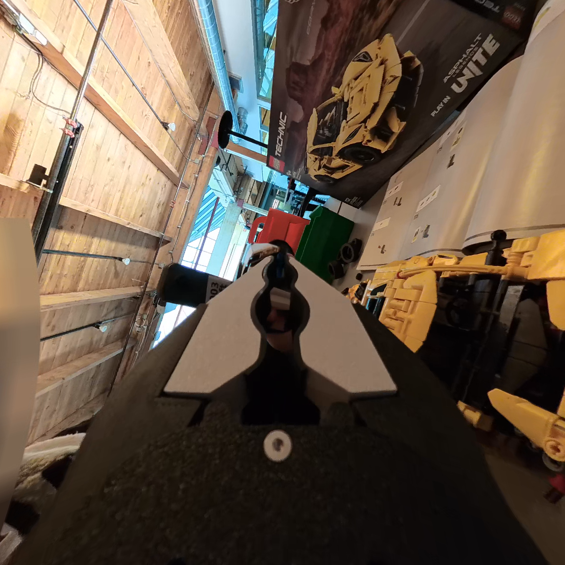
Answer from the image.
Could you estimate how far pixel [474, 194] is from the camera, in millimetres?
about 214 millimetres
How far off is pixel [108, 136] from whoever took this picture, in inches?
about 124.2 inches
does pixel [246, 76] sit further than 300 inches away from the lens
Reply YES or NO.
NO
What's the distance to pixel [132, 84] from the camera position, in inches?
about 128.3 inches
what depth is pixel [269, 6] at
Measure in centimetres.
about 388.8 centimetres
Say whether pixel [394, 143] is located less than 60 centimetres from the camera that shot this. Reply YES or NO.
YES
